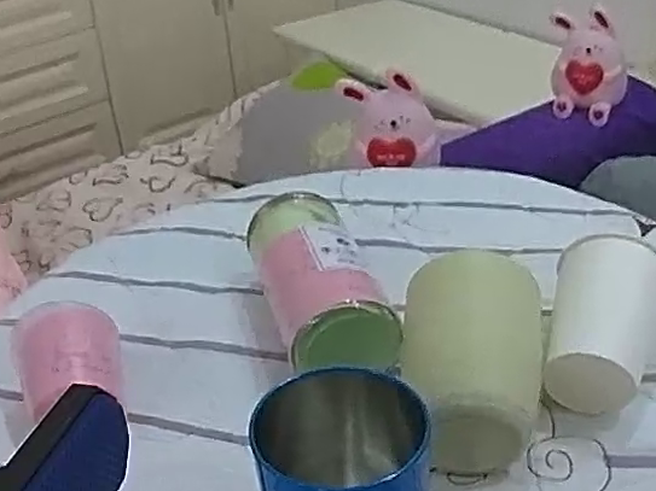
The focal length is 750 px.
<question>If the white paper cup seen at column 616, row 284 and the pale green cup seen at column 476, row 343 are sorted by x with reverse=False, which ends up last, the pale green cup seen at column 476, row 343 or the white paper cup seen at column 616, row 284?</question>
<answer>the white paper cup</answer>
<question>Suppose I rotate this shot 90° counterclockwise to make it portrait. Will the blue metal cup seen at column 341, row 440 sit lower or higher in the frame than the small pink cup seen at column 67, row 343?</question>
<answer>higher</answer>
<question>To get the blue metal cup seen at column 341, row 440 sliding away from the white paper cup seen at column 616, row 284, which side of it do I hit, right or left, camera view?</question>
<answer>right</answer>
<question>If the robot must leave behind whichever item appears nearer the bottom of the photo, which of the white paper cup seen at column 616, row 284 or the blue metal cup seen at column 341, row 440 does it take?</question>
<answer>the white paper cup</answer>
<question>To centre the small pink cup seen at column 67, row 343 in a zoomed-in view, which direction should the view window pan, left or right?</question>
<answer>left</answer>
